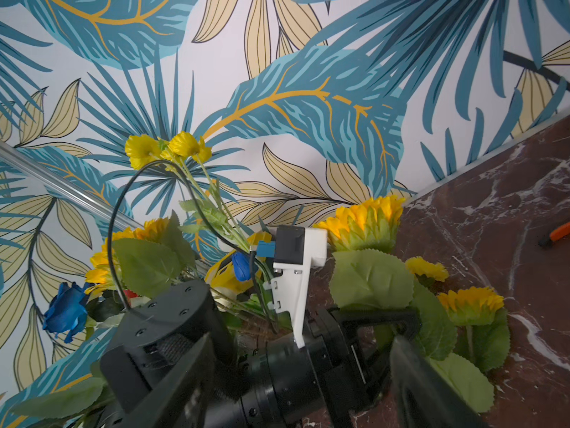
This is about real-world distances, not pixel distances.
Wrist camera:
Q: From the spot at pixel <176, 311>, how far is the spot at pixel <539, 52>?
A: 0.643 metres
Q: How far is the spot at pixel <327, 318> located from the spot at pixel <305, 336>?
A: 0.024 metres
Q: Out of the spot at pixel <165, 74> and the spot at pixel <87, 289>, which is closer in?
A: The spot at pixel <87, 289>
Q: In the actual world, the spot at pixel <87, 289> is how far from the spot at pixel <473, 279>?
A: 0.575 metres
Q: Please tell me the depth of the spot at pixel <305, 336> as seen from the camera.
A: 0.178 metres
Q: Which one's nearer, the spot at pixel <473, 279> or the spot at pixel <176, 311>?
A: The spot at pixel <176, 311>
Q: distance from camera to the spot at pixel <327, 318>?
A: 0.192 metres
